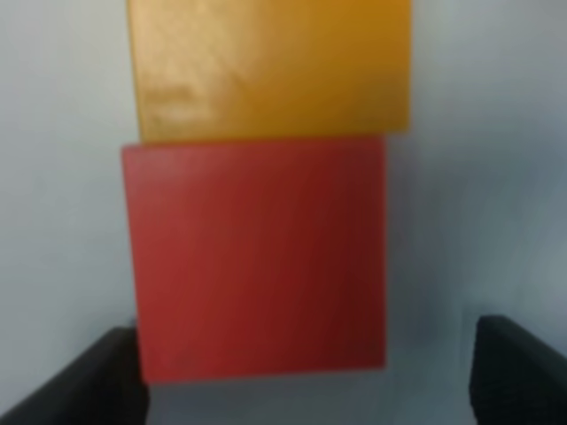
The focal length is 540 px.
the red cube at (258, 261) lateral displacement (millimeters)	left 8
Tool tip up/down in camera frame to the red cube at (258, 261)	up
